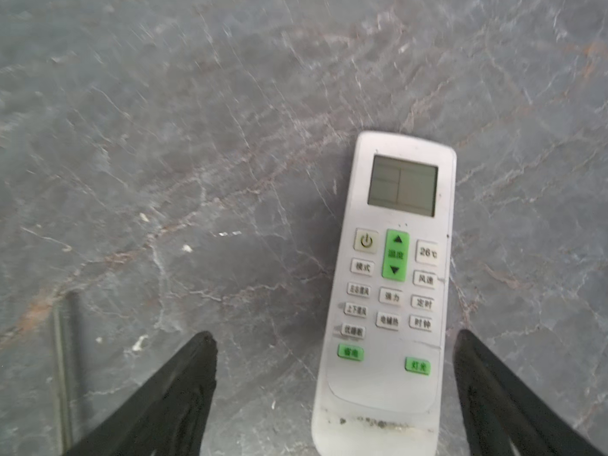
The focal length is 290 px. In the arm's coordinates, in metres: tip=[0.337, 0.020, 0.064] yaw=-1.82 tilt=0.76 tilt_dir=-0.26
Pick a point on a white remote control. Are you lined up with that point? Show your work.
White remote control: pixel (381, 367)
Spot straight below the gripper: (331, 331)
Gap right in the image ≈ 0.022 m
Gap up in the image ≈ -0.015 m
Image right, in the arm's axes = (cos(yaw), sin(yaw)) = (cos(-1.82), sin(-1.82)) = (-0.247, -0.969)
Image up, in the arm's axes = (-sin(yaw), cos(yaw)) = (0.969, -0.247)
Move = gap right × image right + gap up × image up = 0.022 × (-0.247, -0.969) + (-0.015) × (0.969, -0.247) = (-0.020, -0.018) m
New position = tip + move = (0.337, 0.020) + (-0.020, -0.018) = (0.317, 0.002) m
Length of the move = √((-0.020)² + (-0.018)²) = 0.027 m
Lined up (within 0.02 m)? 0.027 ≥ 0.02, so no
